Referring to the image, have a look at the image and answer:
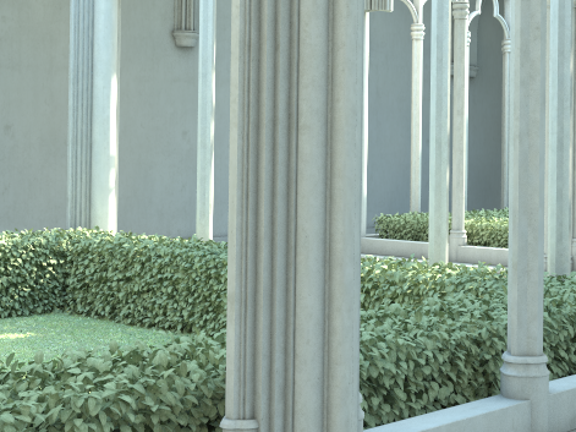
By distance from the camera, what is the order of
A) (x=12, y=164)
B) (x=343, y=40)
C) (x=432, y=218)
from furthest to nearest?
1. (x=12, y=164)
2. (x=432, y=218)
3. (x=343, y=40)

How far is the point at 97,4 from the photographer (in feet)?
44.0

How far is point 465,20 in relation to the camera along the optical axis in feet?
49.7

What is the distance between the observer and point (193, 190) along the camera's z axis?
2016 cm

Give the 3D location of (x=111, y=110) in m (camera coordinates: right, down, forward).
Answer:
(-2.15, -1.30, 13.51)

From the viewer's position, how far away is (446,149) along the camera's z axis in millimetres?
9682

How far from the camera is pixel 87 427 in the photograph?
4180 mm

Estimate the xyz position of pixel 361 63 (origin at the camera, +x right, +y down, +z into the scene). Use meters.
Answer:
(0.29, -0.60, 4.25)

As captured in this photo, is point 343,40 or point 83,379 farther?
point 83,379

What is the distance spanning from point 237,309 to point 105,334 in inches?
266

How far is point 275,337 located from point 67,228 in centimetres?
969

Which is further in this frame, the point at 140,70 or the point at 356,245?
the point at 140,70

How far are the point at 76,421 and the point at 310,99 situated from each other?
1487mm

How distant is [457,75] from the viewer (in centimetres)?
1520

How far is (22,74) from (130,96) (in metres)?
2.07

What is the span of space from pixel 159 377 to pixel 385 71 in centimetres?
1959

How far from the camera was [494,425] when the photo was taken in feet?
17.5

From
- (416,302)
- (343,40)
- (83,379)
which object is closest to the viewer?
(343,40)

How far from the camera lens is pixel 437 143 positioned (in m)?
9.69

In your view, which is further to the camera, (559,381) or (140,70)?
(140,70)

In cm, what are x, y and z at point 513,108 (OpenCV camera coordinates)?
(118, -56, 561)

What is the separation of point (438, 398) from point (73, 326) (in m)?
6.32

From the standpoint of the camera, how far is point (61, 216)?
18.3 meters
